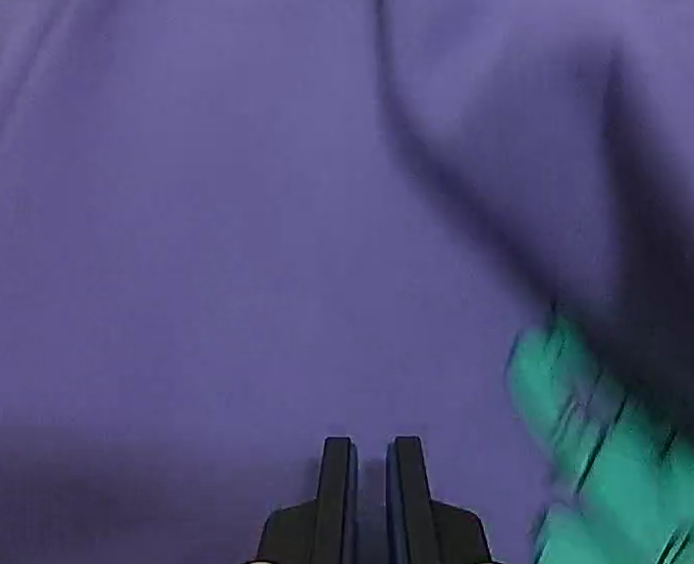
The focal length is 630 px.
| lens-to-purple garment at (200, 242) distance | 17.0 cm. |
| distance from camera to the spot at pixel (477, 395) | 16.2 cm. |
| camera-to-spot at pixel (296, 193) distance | 18.2 cm. |
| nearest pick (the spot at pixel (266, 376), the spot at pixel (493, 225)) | The spot at pixel (266, 376). |
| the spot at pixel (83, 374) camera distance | 14.9 cm. |
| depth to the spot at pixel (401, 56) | 20.2 cm. |
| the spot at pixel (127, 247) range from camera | 16.6 cm. |
